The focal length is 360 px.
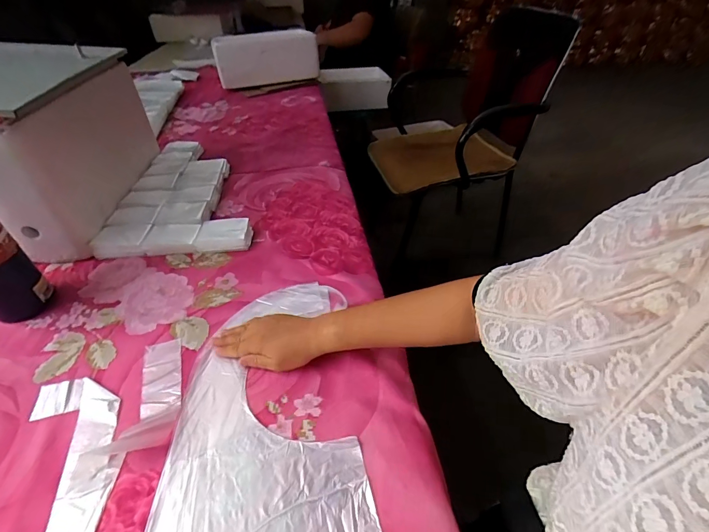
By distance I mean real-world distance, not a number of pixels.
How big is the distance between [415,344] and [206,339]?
280 mm

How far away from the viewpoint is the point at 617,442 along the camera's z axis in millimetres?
212

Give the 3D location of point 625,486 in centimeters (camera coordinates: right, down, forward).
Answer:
(15.4, 12.5, 20.3)

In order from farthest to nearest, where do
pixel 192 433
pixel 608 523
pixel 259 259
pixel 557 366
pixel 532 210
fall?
pixel 532 210
pixel 259 259
pixel 192 433
pixel 557 366
pixel 608 523

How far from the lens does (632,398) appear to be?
207 mm

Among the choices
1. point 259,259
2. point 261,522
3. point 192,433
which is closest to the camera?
point 261,522

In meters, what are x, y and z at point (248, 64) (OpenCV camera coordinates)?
(-0.353, -0.673, 1.194)

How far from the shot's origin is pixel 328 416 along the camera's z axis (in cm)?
40.8

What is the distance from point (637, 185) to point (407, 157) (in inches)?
50.30

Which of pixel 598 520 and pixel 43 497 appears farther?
pixel 43 497

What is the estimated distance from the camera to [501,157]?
46.17 inches

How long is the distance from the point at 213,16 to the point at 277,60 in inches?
41.53

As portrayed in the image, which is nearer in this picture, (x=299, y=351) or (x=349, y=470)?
(x=349, y=470)

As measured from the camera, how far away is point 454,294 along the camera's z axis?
405mm

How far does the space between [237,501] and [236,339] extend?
185 millimetres

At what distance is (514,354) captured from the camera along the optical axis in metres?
0.30

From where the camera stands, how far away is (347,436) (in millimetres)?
390

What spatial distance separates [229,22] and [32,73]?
5.514 feet

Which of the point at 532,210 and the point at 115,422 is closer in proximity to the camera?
the point at 115,422

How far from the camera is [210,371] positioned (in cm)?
45.3

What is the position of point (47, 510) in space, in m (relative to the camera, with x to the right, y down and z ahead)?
(-0.290, 0.231, 0.339)

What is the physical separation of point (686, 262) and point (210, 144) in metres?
1.01

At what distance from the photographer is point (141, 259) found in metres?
0.62
